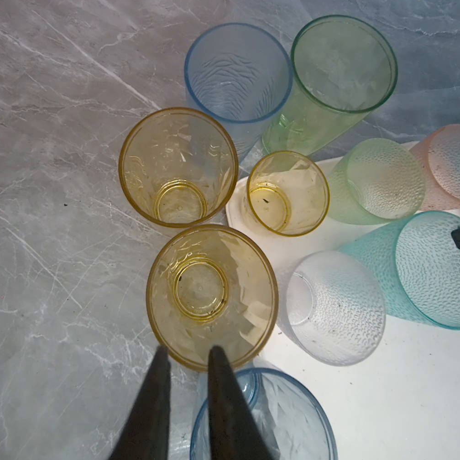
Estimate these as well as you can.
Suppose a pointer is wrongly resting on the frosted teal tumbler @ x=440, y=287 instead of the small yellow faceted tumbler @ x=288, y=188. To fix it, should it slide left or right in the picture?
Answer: Left
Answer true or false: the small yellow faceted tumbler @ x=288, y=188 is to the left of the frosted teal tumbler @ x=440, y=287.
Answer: True
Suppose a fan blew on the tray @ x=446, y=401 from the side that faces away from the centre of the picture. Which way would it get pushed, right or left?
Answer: Left
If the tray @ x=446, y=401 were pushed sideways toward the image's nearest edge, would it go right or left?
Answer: Right
